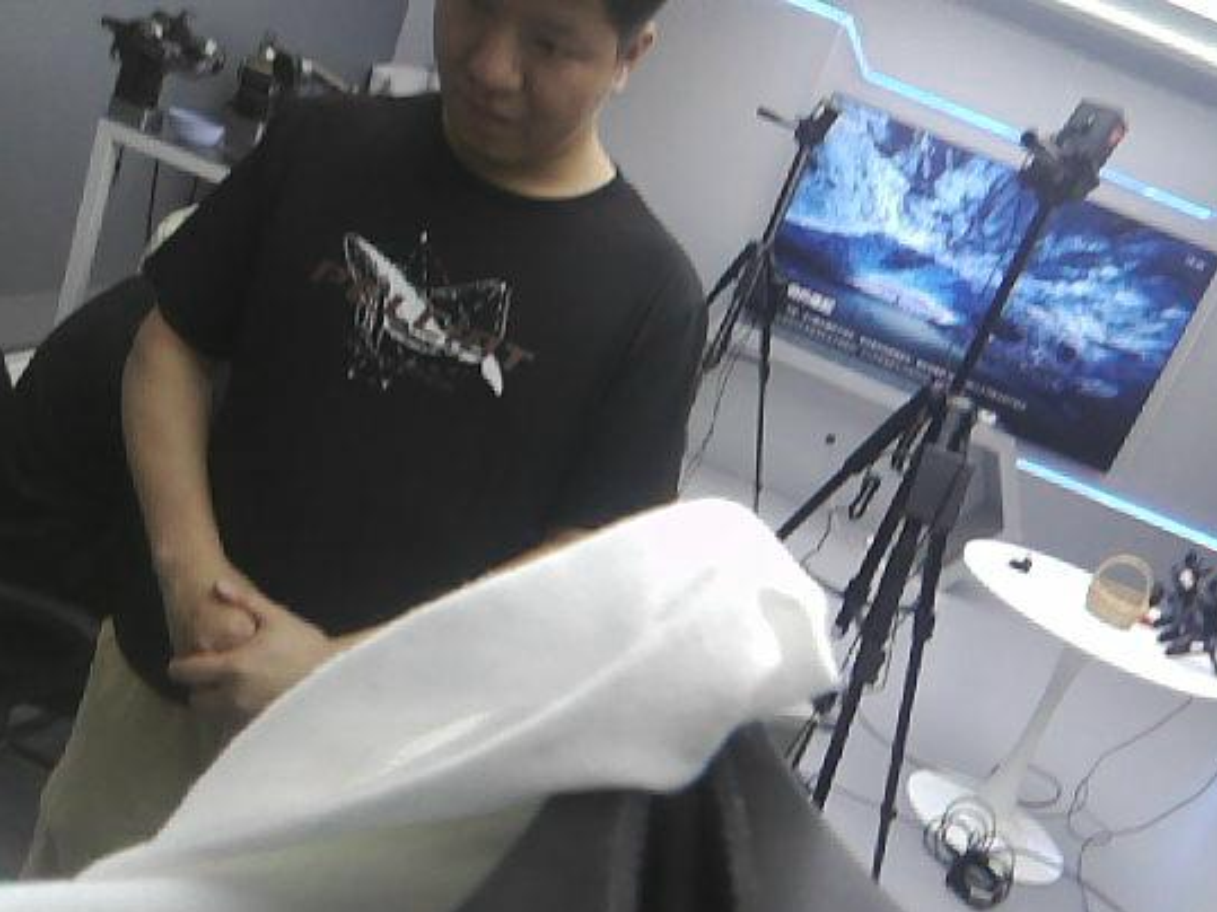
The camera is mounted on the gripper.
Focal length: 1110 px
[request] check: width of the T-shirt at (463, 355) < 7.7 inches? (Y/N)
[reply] N.
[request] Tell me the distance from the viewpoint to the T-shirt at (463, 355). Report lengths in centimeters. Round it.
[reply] ~94 centimeters.
